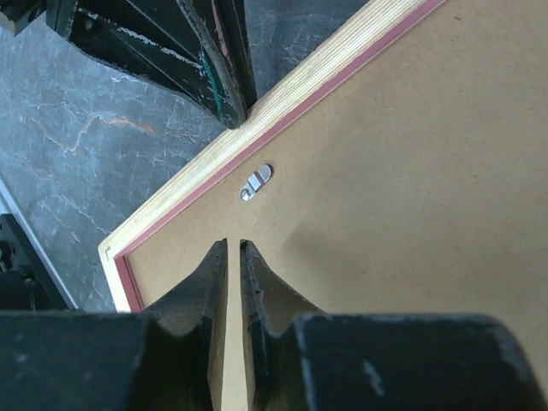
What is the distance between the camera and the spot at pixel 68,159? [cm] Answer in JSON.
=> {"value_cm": 29.9}
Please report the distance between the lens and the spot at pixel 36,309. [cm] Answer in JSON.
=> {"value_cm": 30.7}
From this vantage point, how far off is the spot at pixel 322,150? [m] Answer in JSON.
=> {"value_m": 0.165}
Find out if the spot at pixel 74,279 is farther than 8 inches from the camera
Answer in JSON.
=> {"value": true}
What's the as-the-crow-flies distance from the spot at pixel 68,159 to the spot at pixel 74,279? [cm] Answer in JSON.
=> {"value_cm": 10.3}
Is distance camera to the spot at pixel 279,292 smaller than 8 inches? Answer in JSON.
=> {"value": true}
